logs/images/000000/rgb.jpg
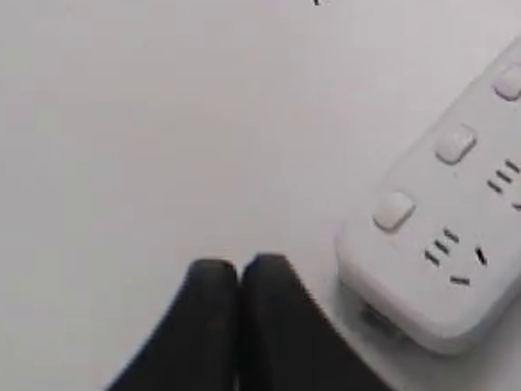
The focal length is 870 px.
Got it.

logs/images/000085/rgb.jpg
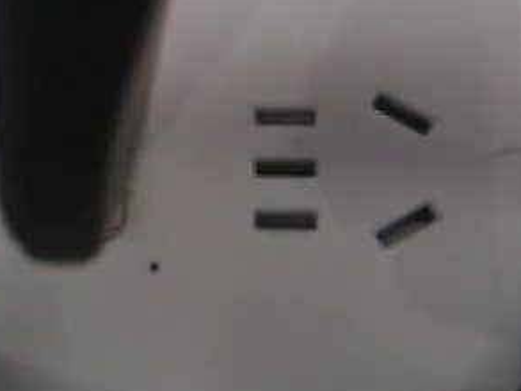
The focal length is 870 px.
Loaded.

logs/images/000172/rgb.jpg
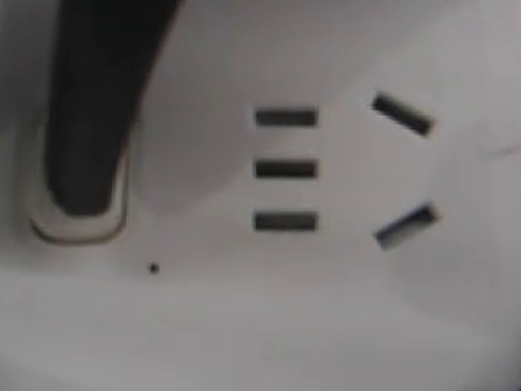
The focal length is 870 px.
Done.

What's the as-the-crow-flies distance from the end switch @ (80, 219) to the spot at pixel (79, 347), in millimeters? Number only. 15
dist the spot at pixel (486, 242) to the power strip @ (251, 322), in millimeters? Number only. 29
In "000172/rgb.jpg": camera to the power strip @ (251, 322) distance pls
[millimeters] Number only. 102
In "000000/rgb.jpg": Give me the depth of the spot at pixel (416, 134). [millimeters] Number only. 438
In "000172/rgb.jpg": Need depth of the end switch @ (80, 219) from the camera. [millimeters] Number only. 105
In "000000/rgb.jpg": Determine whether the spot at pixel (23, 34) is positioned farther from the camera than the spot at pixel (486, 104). Yes
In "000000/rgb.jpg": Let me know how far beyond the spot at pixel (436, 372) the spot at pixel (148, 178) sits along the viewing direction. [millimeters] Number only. 75
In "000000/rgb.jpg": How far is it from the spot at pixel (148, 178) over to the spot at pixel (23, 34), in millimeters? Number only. 139
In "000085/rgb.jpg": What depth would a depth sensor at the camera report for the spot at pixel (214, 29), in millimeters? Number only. 108
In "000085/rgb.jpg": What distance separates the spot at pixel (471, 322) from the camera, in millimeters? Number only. 103
